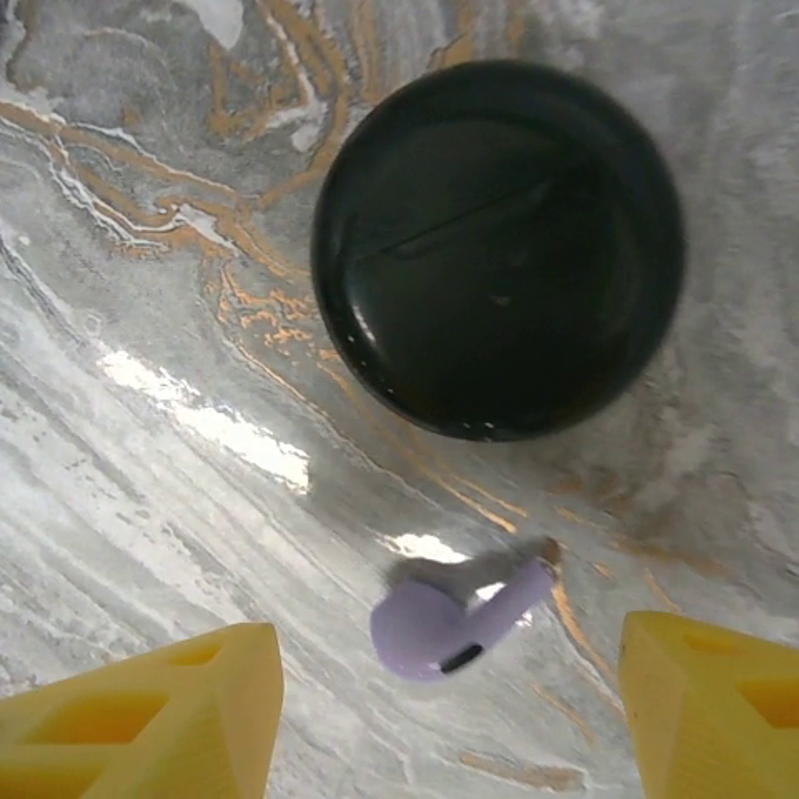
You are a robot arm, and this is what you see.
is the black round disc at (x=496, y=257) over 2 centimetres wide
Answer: Yes.
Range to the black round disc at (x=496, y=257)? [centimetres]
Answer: It's 8.0 centimetres away.
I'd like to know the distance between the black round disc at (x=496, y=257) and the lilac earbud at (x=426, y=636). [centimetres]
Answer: ~6.9 centimetres
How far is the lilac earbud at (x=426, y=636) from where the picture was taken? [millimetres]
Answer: Estimated at 114 millimetres.
